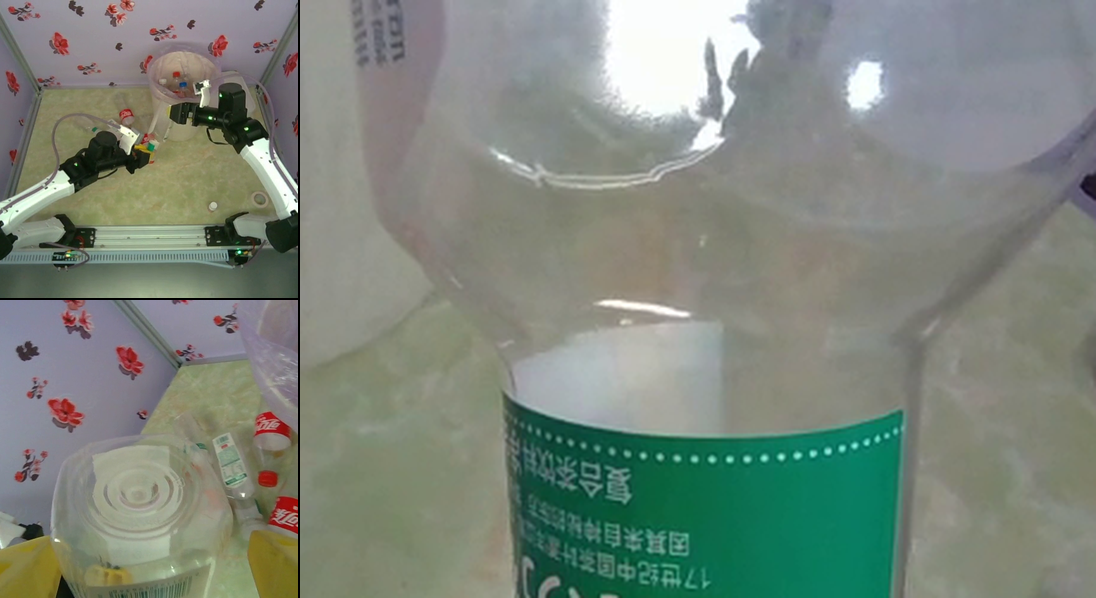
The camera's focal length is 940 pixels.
Checking: how far is pixel <749, 353> from my camera right now? Tell me briefly. Looking through the camera, pixel <749, 353> is about 2.9 in away.
Report the depth value at pixel <322, 520>. Tell me briefly. The distance from the camera to pixel <322, 520> is 13.1 in.
Find the real distance, not the image one, between pixel <1026, 382> and pixel <322, 520>. Tell me briefly. The direct distance between pixel <1026, 382> and pixel <322, 520> works out to 13.9 in.
the depth at pixel <1021, 369>? Tell me briefly. Seen from the camera, pixel <1021, 369> lies at a depth of 19.8 in.
Which is closer: pixel <1026, 382>, pixel <313, 72>? Tell me briefly. Of pixel <313, 72> and pixel <1026, 382>, the one nearer the lens is pixel <313, 72>.
Work out how far pixel <992, 530> is from the camera's viewpoint. Tell me briefly. The distance from the camera to pixel <992, 530> is 16.7 in.
For this image, determine the depth of pixel <320, 253>. Tell me briefly. Measured from the camera, pixel <320, 253> is 12.6 in away.
